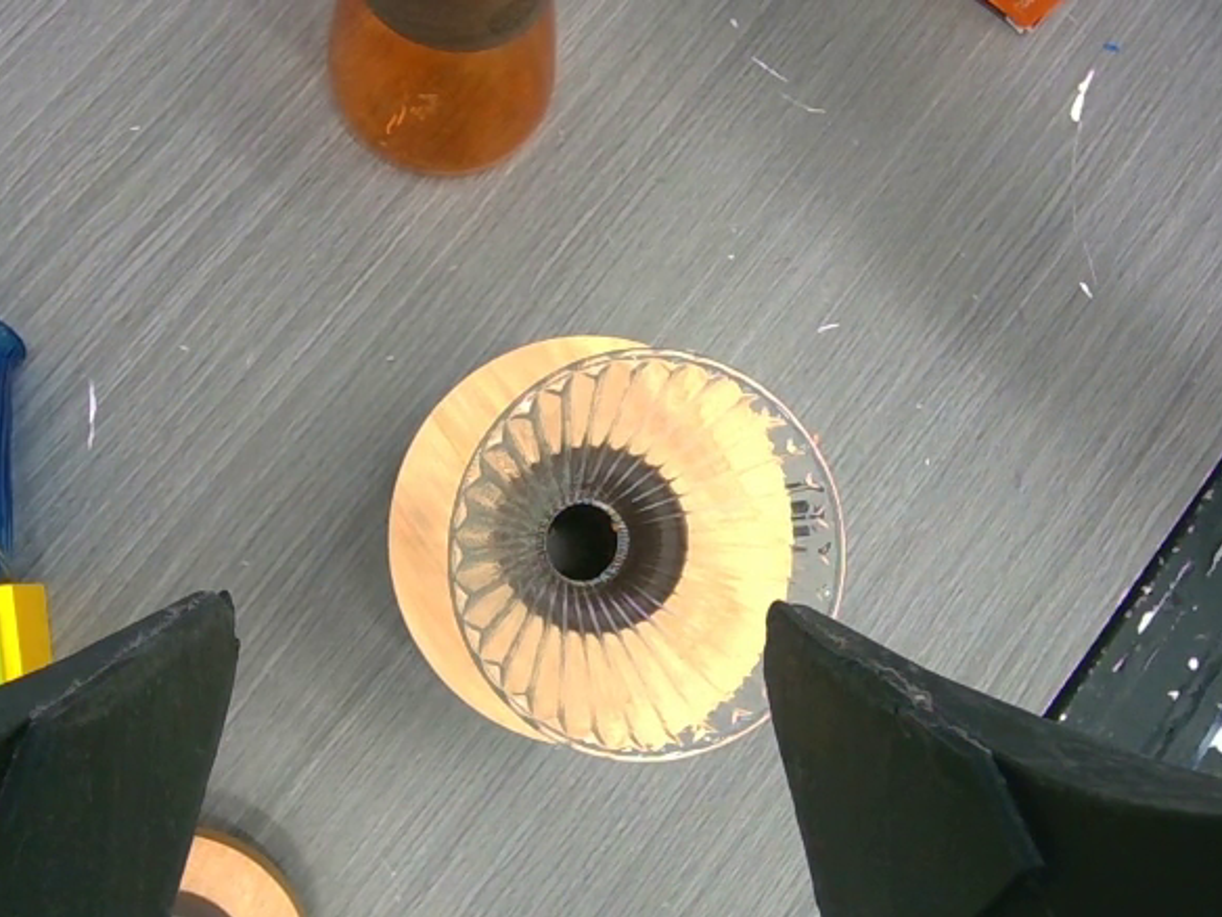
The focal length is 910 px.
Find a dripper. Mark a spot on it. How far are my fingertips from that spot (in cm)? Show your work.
Where the fingertips would meet: at (497, 616), depth ≈ 14.9 cm
Dripper: at (714, 503), depth ≈ 26.8 cm
Ahead = object depth - fingertip depth = 26.8 - 14.9 = 11.9 cm
Right of the fingertips ≈ 6.2 cm
Down from the fingertips ≈ -1.9 cm
Distance = √(ahead² + right² + down²) = √(11.9² + 6.2² + (-1.9)²) = 13.6 cm
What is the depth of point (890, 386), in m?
0.382
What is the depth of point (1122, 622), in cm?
38.9
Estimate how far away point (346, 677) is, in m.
0.344
